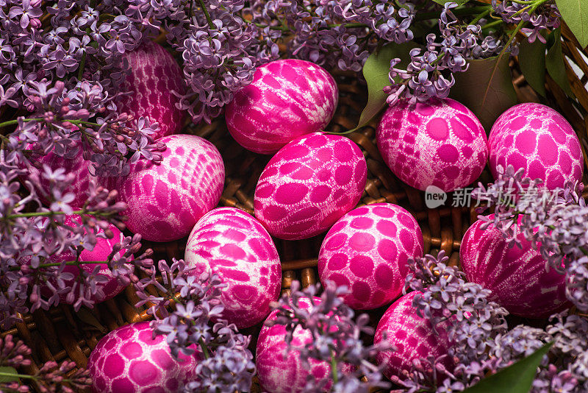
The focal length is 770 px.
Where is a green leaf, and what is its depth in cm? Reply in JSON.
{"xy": [381, 77], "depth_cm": 41.2}
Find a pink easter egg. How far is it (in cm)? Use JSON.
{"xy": [237, 262], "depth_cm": 37.2}
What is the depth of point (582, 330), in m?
0.332
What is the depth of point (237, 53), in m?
0.389
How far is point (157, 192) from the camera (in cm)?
38.6
